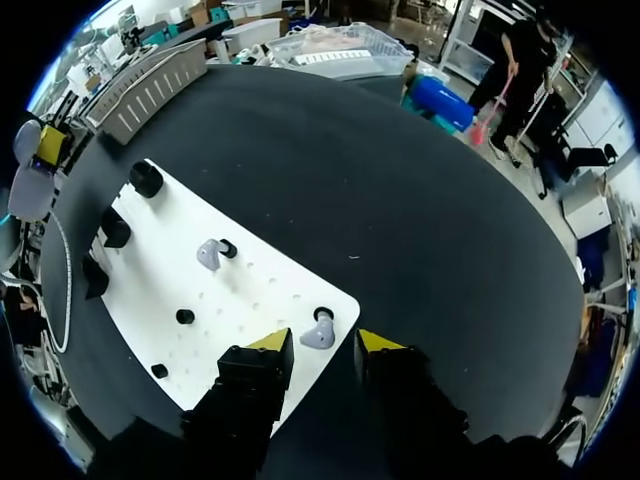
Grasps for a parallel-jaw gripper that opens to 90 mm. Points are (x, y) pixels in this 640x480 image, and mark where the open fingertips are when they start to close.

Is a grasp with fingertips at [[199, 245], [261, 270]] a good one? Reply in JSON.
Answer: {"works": true}

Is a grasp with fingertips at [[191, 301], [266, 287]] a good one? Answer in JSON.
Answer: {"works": false, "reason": "slips"}

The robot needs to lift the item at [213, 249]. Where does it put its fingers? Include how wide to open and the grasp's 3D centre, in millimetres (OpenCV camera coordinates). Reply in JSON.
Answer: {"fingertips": [[189, 269], [261, 254]], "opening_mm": 58, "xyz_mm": [-70, 8, 133]}

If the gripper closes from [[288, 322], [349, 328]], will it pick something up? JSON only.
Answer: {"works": true}

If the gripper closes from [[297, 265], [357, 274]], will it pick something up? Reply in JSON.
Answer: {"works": false, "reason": "misses"}

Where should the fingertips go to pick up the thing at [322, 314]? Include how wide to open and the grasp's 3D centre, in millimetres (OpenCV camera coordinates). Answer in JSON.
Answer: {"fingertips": [[288, 319], [350, 328]], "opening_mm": 39, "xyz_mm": [-3, 45, 123]}

